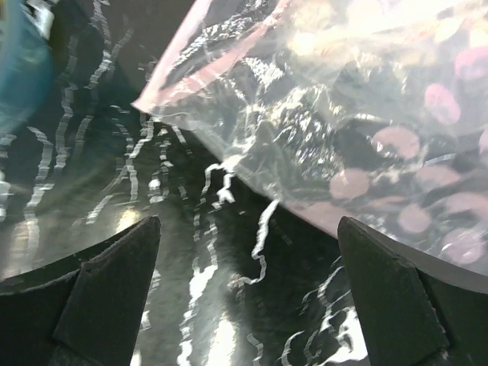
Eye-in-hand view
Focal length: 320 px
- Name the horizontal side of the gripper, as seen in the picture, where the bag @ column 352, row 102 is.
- Right.
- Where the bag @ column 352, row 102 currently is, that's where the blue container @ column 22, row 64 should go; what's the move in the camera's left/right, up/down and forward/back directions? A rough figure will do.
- 26 cm right, 4 cm down, 3 cm back.
